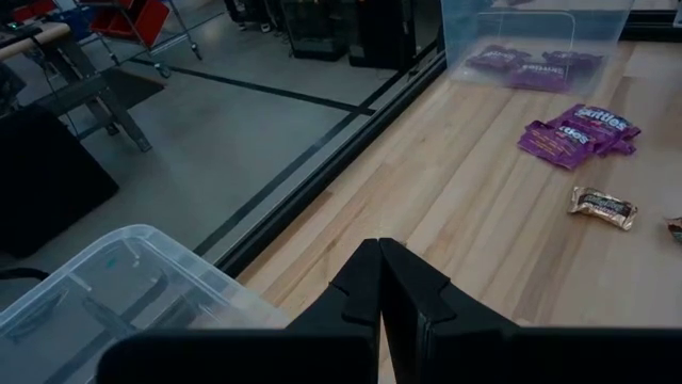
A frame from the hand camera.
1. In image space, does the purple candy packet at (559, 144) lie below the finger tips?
No.
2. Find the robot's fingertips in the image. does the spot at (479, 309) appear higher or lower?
Lower.
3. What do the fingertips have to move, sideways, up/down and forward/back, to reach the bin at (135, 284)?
16.2cm to the left, 9.1cm down, 11.6cm forward.
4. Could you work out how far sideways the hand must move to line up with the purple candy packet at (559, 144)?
23.9cm to the right.
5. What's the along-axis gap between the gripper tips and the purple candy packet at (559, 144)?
29.6cm.
